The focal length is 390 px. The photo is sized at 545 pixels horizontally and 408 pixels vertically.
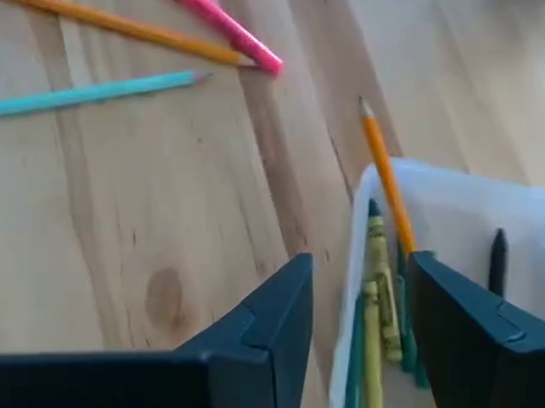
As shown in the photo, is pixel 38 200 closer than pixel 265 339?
No

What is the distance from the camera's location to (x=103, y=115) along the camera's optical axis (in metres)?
0.220

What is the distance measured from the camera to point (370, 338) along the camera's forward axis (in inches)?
8.01

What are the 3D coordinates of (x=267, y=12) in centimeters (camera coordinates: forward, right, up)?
(25.0, -0.2, 12.3)

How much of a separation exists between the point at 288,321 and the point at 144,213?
0.158 metres

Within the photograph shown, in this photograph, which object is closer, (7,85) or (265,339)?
(265,339)

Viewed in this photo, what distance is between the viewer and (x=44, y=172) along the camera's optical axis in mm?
209

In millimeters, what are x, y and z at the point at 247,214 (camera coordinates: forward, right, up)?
(218, -13, -6)

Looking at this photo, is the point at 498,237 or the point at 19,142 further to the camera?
the point at 498,237

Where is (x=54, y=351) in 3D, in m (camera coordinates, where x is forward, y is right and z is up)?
(0.191, -0.099, -0.068)

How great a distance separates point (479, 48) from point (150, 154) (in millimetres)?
242

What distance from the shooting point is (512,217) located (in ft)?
0.792

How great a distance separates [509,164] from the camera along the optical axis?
0.251 m

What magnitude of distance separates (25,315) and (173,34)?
0.165 metres

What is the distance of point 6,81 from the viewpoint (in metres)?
0.217

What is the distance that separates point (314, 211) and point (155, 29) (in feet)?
0.457

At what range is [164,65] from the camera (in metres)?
0.232

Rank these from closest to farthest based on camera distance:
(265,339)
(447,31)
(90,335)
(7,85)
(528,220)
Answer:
1. (265,339)
2. (90,335)
3. (7,85)
4. (528,220)
5. (447,31)

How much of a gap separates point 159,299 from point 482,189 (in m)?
0.207

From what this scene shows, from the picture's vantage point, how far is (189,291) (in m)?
0.205

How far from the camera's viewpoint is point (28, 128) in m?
0.213

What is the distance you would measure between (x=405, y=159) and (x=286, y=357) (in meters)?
0.197

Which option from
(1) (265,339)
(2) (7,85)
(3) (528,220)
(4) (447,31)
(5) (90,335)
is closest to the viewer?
(1) (265,339)
